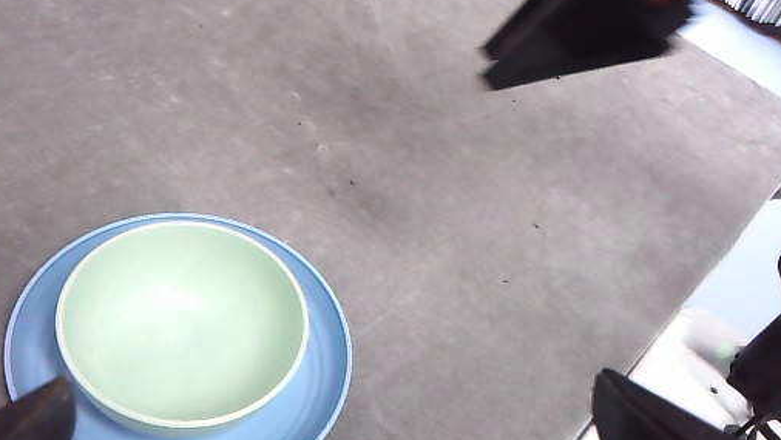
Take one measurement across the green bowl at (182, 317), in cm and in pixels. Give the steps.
Physical size ≈ 14.4 cm
Edges: (57, 341), (307, 309)
Apparent size = √((307 − 57)² + (341 − 309)²) = 252 px
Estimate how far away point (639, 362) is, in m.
0.527
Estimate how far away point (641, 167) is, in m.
0.707
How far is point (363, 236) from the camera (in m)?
0.544
